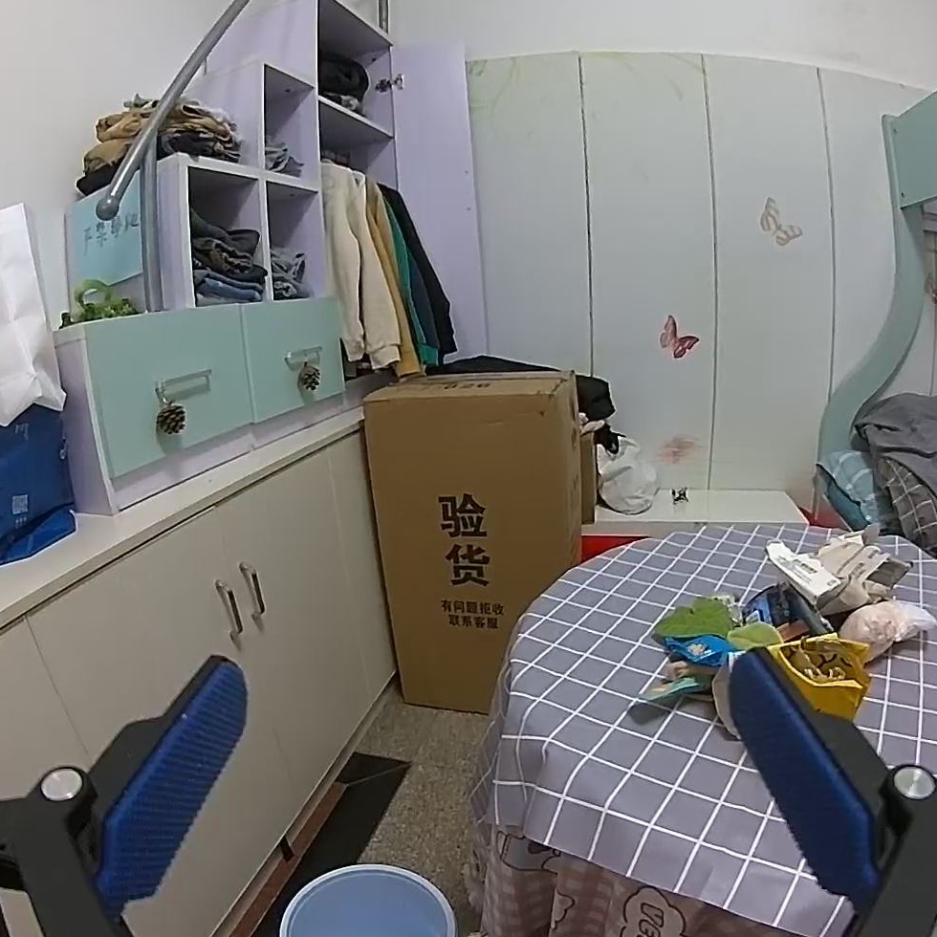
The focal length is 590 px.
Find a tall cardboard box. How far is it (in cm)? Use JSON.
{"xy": [471, 459], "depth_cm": 127.7}
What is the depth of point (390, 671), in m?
1.52
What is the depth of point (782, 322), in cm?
165.6
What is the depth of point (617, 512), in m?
1.73
